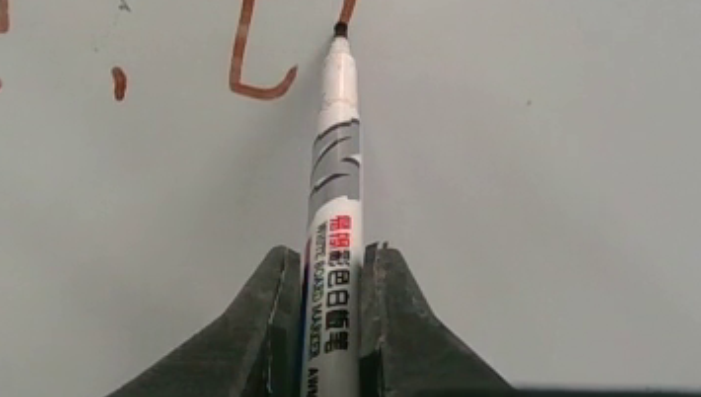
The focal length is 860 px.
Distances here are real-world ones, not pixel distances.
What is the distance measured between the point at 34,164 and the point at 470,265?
4.64 inches

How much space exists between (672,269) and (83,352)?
0.169 m

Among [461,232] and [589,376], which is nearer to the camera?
[461,232]

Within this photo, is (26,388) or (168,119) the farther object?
(26,388)

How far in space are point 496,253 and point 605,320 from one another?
43 mm

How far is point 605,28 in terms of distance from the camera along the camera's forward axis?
0.207 metres

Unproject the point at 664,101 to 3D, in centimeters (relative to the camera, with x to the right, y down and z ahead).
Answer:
(8.1, -2.5, 21.8)

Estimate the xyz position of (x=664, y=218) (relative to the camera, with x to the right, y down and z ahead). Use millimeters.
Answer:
(87, 5, 236)

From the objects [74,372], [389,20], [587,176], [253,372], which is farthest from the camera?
[74,372]

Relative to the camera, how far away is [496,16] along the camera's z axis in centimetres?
20.4

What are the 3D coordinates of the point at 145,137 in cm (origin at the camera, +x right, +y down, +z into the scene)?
(-5.1, -1.5, 21.4)

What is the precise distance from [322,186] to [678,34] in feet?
0.350

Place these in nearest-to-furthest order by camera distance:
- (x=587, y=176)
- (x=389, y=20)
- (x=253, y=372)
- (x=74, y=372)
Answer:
(x=253, y=372) → (x=389, y=20) → (x=587, y=176) → (x=74, y=372)

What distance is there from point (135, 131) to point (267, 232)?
0.044 m

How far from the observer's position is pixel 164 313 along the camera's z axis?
0.240m

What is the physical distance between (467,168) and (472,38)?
3.6 cm

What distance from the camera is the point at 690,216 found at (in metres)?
0.236

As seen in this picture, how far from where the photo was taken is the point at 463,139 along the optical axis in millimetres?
220

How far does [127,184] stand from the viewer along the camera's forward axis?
0.220 m

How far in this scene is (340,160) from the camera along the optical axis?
0.167 metres

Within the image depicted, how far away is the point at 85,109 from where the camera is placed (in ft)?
0.688

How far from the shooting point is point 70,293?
0.770 ft

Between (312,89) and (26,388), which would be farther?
(26,388)
